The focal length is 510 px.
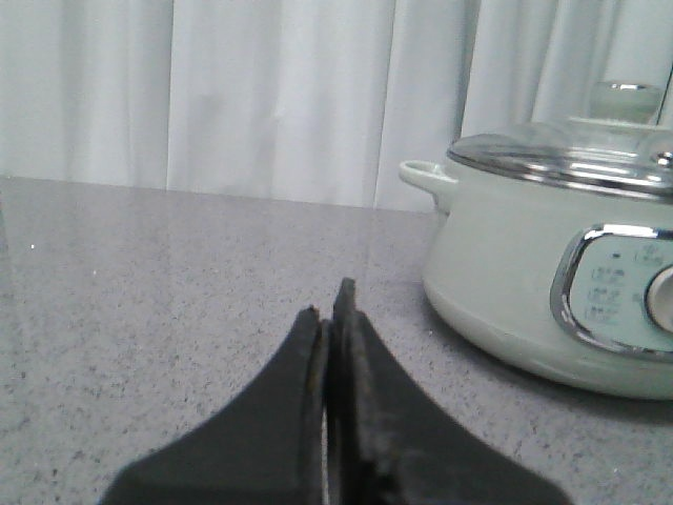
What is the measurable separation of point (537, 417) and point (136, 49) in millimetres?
672

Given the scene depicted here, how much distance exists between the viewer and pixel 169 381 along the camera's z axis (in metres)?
0.309

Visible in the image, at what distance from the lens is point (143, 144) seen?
0.759 meters

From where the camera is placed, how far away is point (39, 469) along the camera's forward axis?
23.4 cm

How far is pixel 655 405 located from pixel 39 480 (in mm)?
347

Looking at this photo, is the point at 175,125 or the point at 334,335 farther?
the point at 175,125

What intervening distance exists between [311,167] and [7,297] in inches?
18.21

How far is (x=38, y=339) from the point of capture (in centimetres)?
34.1

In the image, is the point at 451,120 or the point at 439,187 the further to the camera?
the point at 451,120

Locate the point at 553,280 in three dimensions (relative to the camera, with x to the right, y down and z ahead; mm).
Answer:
(128, 30, 306)

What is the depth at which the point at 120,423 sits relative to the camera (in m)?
0.269

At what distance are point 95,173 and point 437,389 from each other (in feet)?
2.122

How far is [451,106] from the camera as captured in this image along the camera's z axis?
0.753 meters

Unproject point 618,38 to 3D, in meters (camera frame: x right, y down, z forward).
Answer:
(0.394, -0.267, 0.729)

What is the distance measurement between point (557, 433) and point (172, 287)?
309 millimetres

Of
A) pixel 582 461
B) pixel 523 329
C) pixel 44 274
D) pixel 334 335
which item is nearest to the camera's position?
pixel 334 335

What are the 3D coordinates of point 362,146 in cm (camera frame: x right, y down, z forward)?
(3.7, -12.3, 76.7)

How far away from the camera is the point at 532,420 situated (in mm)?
304

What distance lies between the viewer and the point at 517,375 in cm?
35.1

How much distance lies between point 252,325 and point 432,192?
166 mm

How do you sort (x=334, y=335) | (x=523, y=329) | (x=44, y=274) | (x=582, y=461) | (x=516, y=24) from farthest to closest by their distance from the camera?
(x=516, y=24)
(x=44, y=274)
(x=523, y=329)
(x=582, y=461)
(x=334, y=335)

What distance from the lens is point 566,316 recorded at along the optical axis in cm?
30.4

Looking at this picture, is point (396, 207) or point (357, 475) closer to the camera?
point (357, 475)
